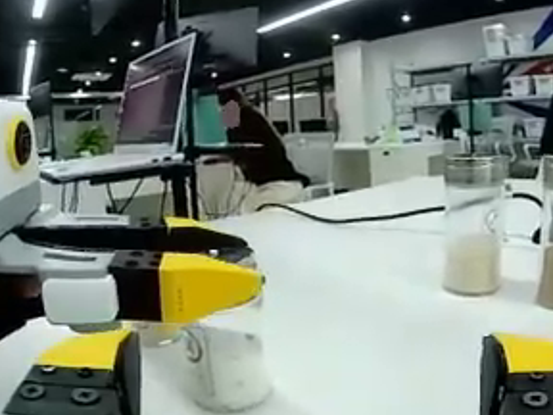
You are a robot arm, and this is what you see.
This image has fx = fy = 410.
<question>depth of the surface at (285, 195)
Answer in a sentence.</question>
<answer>From the viewpoint of this photo, the surface at (285, 195) is 225.4 centimeters away.</answer>
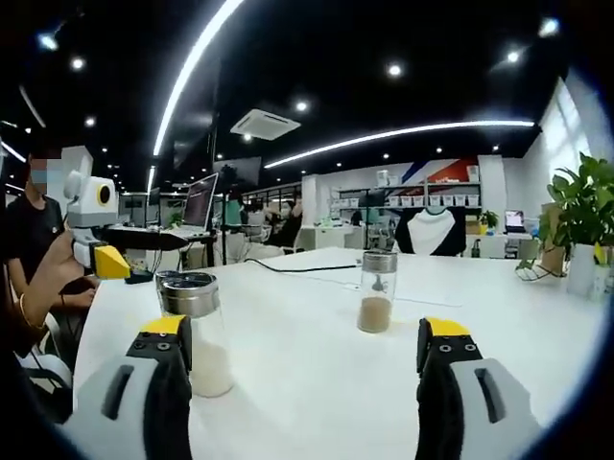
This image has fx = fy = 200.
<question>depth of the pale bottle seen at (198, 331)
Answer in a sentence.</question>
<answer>From the viewpoint of this photo, the pale bottle seen at (198, 331) is 13.1 centimeters away.</answer>
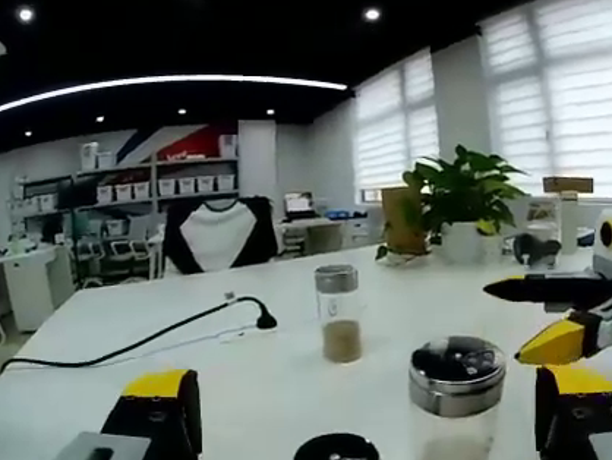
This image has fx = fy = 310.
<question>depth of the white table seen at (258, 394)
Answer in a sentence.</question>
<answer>From the viewpoint of this photo, the white table seen at (258, 394) is 32.0 centimeters away.</answer>
